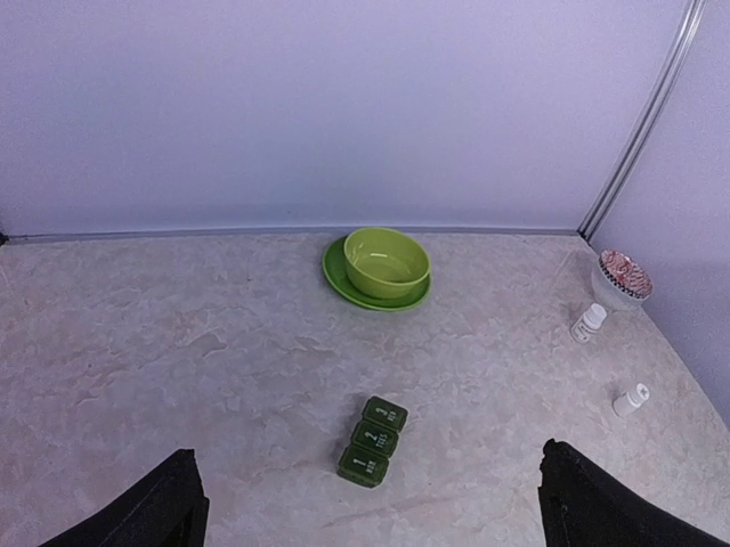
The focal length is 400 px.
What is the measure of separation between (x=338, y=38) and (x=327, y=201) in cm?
25.2

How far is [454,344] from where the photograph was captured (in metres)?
0.497

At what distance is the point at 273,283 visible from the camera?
506mm

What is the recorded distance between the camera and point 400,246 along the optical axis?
0.554 metres

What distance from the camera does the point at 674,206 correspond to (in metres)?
0.658

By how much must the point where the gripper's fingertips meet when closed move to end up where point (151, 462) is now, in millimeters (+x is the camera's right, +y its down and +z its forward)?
(-196, 119, 207)

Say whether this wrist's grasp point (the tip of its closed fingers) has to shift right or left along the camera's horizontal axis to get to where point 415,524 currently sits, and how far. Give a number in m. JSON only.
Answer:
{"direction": "right", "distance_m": 0.044}

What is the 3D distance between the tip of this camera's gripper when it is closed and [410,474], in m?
0.300

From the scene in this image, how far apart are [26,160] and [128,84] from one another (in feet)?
0.618

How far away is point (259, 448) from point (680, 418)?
61.6cm

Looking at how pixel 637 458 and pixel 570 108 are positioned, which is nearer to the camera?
pixel 637 458

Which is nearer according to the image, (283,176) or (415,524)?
(415,524)

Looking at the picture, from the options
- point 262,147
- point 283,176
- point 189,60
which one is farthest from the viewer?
point 283,176

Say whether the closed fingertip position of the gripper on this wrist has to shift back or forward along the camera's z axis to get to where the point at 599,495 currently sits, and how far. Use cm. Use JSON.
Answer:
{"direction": "back", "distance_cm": 2.9}

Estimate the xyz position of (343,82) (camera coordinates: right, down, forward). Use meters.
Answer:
(-0.030, -0.253, 0.492)

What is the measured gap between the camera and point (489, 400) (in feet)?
1.453

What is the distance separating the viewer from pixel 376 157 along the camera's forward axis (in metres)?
0.591

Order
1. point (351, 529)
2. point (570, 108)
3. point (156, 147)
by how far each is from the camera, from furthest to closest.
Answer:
point (570, 108) > point (156, 147) > point (351, 529)

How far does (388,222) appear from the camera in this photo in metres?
0.688

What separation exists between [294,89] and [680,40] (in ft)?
2.550

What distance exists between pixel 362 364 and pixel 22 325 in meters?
0.414

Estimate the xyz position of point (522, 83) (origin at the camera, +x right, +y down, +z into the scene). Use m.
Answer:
(0.251, -0.305, 0.563)

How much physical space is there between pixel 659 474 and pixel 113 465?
0.638 metres

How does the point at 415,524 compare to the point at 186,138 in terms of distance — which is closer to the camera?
the point at 415,524

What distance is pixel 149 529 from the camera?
0.066 meters

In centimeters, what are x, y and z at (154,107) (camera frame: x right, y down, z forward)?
(-26.7, -21.0, 43.1)

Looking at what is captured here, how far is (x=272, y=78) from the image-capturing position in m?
0.459
